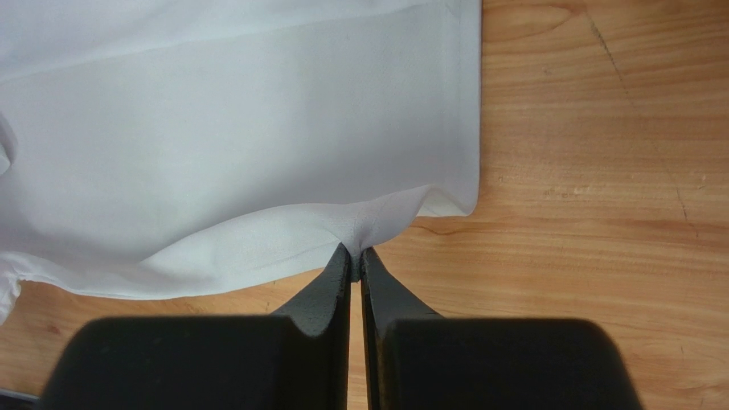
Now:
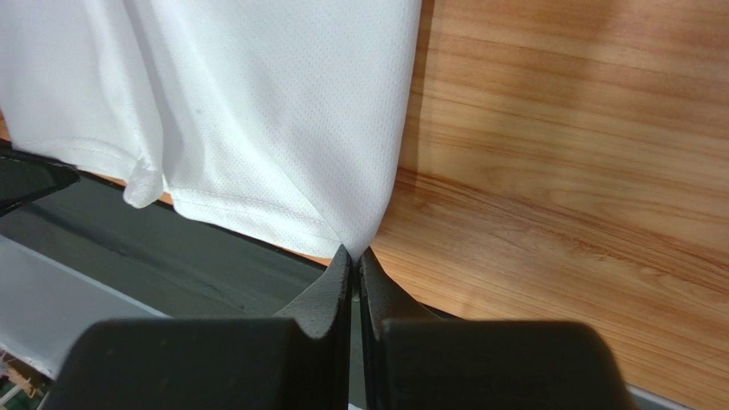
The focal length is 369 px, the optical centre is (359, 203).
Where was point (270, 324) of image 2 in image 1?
on the gripper
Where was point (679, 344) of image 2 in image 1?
out of view
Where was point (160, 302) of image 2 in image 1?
out of view
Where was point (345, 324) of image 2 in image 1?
on the gripper
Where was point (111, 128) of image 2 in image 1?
out of view
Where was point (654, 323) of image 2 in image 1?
out of view
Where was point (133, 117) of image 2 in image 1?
out of view
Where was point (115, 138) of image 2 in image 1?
out of view
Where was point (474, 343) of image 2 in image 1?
on the gripper
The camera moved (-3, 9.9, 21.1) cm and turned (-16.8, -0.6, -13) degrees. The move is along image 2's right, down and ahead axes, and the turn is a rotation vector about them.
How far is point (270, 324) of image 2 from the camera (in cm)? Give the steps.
In image 1: it moves with the camera, so can't triangulate
Depth ~ 3.3 cm
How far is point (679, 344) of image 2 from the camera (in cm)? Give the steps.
In image 1: out of view, so can't triangulate
Depth ~ 13.1 cm
